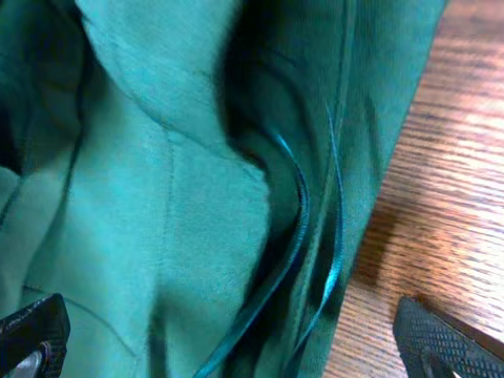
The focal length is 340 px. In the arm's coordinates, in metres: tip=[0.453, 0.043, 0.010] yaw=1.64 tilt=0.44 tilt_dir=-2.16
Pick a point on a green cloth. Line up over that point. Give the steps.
Green cloth: at (143, 208)
Spot straight below the gripper: (258, 286)
Offset right in the image ~ -0.047 m
Offset up in the image ~ 0.021 m
Image right, in the arm's axes = (cos(yaw), sin(yaw)) = (cos(1.64), sin(1.64)) = (-0.069, 0.998)
Image up, in the arm's axes = (-sin(yaw), cos(yaw)) = (-0.998, -0.069)
Move = offset right * image right + offset up * image up = -0.047 * (-0.069, 0.998) + 0.021 * (-0.998, -0.069) = (-0.018, -0.048) m
Goal = tip + move = (0.453, 0.043) + (-0.018, -0.048) = (0.435, -0.005) m
Distance to move = sqrt((-0.018)**2 + (-0.048)**2) = 0.051 m
Lined up before the move (within 0.02 m)? 0.051 >= 0.02, so no
